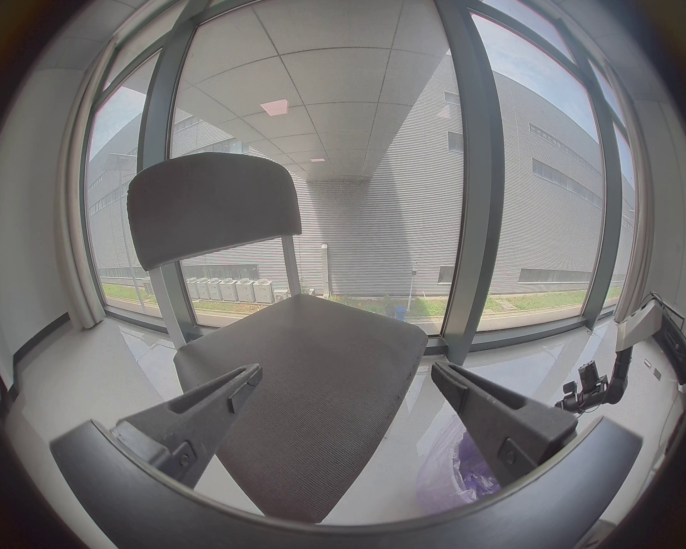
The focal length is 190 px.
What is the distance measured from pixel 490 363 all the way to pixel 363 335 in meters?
0.847

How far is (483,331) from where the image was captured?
84.5cm

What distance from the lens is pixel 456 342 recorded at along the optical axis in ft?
2.331

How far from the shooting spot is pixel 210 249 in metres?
0.319

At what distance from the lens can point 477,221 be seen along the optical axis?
1.911ft

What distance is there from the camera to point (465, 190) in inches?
24.57

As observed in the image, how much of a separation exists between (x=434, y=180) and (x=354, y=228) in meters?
0.373

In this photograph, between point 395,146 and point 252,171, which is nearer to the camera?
point 252,171

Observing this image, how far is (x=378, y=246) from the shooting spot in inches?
28.70

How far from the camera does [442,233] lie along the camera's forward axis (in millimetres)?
699

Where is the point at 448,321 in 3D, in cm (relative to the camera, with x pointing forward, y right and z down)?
(78.6, 49.8, 22.0)

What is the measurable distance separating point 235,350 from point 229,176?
13.43 inches

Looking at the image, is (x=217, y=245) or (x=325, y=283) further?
(x=325, y=283)

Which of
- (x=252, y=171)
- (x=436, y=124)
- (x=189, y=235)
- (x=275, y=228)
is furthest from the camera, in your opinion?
(x=436, y=124)

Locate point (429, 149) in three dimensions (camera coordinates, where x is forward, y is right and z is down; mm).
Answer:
(592, 333, -489)

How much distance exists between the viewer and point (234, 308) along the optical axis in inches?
32.91

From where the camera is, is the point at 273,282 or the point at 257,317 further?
the point at 273,282

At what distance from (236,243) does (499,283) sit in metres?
1.086

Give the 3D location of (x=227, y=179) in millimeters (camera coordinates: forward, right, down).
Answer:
(313, -237, -197)

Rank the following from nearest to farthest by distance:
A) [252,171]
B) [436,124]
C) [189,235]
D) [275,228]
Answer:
[189,235]
[252,171]
[275,228]
[436,124]

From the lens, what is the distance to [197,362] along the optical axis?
0.809 feet

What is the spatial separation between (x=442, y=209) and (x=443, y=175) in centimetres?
14.0

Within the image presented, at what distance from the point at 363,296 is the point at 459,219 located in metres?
0.527
